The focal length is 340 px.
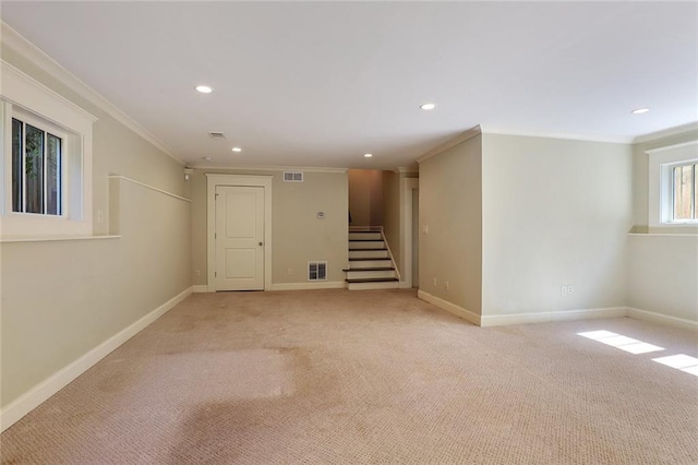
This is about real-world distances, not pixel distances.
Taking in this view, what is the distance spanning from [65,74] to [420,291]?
487 cm

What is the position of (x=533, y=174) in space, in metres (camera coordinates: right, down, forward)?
(2.25, -0.71, 4.09)

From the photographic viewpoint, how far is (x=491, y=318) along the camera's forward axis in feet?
12.9

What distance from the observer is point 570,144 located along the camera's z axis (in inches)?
165

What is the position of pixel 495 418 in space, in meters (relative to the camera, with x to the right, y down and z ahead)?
(0.87, 1.10, 1.99)

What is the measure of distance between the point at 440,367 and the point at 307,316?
82.7 inches

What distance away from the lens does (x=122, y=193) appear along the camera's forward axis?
3268 millimetres

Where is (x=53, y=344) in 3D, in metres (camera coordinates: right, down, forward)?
(-2.03, 0.77, 2.31)

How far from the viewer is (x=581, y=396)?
2260mm

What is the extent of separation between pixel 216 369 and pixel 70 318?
1.13 metres

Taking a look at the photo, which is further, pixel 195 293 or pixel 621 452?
pixel 195 293

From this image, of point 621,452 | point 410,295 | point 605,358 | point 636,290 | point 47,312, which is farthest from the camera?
point 410,295

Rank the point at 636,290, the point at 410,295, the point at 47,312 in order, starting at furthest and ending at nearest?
the point at 410,295, the point at 636,290, the point at 47,312

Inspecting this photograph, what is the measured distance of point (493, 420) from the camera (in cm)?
197

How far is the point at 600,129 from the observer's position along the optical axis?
394cm

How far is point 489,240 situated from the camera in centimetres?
393

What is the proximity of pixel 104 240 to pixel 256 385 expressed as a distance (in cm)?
192

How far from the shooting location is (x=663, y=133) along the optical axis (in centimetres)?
400

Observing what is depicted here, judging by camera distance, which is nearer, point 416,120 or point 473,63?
point 473,63

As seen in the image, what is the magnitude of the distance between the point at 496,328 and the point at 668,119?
2842 millimetres

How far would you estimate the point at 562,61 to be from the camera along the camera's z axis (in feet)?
7.58

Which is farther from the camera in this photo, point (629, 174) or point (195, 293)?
point (195, 293)

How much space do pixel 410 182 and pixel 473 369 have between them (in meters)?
4.36
